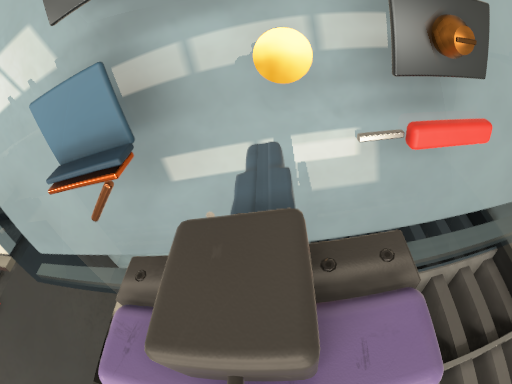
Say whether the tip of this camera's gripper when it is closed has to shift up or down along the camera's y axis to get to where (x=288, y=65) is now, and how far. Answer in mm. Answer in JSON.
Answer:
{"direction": "up", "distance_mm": 91}

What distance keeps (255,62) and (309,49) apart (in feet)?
0.16

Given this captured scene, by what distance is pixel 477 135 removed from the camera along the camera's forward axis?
0.20m

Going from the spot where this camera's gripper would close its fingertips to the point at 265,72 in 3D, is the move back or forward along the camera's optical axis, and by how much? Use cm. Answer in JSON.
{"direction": "forward", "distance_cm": 4.6}

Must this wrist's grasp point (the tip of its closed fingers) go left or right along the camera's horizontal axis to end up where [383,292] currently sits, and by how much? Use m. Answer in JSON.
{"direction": "right", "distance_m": 0.027}

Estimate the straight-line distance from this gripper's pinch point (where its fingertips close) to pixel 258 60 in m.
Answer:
0.10

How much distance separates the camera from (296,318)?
0.119 ft

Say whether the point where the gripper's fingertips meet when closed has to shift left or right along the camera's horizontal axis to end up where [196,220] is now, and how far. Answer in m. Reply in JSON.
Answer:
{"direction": "left", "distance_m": 0.022}

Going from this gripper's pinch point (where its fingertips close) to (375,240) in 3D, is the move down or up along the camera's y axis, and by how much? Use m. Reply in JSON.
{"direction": "down", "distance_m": 0.034}

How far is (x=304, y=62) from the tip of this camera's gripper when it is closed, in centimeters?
10.7

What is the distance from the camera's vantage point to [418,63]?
0.18 m

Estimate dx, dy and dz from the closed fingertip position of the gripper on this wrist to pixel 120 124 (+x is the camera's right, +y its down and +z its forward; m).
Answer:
(-0.152, -0.053, 0.076)

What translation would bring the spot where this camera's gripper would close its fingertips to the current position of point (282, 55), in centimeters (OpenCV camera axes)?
(1.6, -9.8, 3.5)

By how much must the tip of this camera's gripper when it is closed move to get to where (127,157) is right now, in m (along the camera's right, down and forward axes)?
(-0.146, -0.018, 0.087)

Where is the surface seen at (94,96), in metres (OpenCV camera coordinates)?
(-0.169, -0.100, 0.210)

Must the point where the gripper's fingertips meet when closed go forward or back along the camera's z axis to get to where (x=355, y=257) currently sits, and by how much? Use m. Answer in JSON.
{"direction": "back", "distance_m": 0.091}

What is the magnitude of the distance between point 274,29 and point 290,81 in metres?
0.05

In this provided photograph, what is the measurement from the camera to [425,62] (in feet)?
0.58

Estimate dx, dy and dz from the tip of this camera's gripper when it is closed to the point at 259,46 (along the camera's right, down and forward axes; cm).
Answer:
(-0.4, -10.5, 3.1)

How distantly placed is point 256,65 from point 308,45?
0.05 metres
